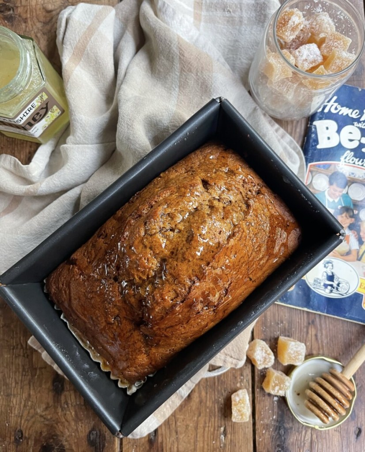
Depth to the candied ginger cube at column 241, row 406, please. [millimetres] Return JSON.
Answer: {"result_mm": 537}
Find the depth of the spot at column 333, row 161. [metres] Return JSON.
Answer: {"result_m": 0.555}
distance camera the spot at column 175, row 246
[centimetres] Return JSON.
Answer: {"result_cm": 44.7}
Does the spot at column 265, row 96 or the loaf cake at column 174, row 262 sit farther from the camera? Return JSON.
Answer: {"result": "spot at column 265, row 96"}
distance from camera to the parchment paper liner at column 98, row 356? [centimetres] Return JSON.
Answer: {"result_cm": 48.0}
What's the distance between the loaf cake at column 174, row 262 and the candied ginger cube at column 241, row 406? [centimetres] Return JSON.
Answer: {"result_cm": 17.3}
